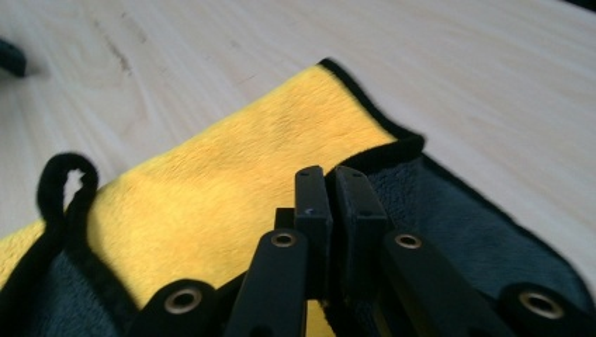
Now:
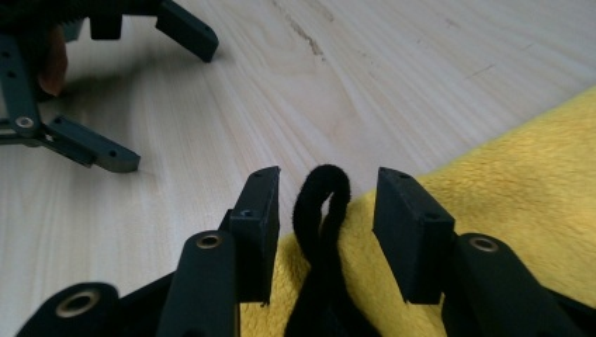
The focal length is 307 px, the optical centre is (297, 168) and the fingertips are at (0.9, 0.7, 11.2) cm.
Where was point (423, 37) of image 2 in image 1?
[212, 55]
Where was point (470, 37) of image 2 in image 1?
[244, 55]
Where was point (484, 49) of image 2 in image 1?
[251, 64]
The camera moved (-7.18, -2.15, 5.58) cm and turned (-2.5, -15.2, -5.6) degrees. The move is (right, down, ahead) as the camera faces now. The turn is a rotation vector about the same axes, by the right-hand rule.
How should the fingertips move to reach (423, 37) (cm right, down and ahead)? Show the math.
In image 1: (212, 55)
Lens distortion: small
Corrected for the turn = (212, 55) rotated by (2.5, 15.2, 5.6) degrees = (306, 40)
Shift in x = 306 - 423 = -117 px
Pixels from centre = 306 - 297 = 9 px
Depth = (focal length * move right - pixels from centre * move ahead) / shift = (307 * (-7.18) - 9 * 5.58) / (-117) = (-2204.26 - 50.22) / (-117) = -2254.48 / (-117) = 19.3 cm
Right of the camera: about 8.0 cm
Down from the camera: about -8.3 cm
From the fingertips = (right, down, depth) - fingertips = (8.0, -8.3, 19.3) - (0.9, 0.7, 11.2) = (7.1, -9.0, 8.1) cm
Would closing now pinch that exact spot? no
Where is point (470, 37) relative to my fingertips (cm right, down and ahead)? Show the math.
In image 1: (244, 55)
Lens distortion: small
Corrected for the turn = (244, 55) rotated by (2.5, 15.2, 5.6) degrees = (338, 39)
Shift in x = 338 - 470 = -132 px
Pixels from centre = 338 - 297 = 41 px
Depth = (focal length * move right - pixels from centre * move ahead) / shift = (307 * (-7.18) - 41 * 5.58) / (-132) = (-2204.26 - 228.78) / (-132) = -2433.04 / (-132) = 18.4 cm
Right of the camera: about 10.5 cm
Down from the camera: about -8.0 cm
From the fingertips = (right, down, depth) - fingertips = (10.5, -8.0, 18.4) - (0.9, 0.7, 11.2) = (9.6, -8.7, 7.2) cm
Would closing now pinch that exact spot? no
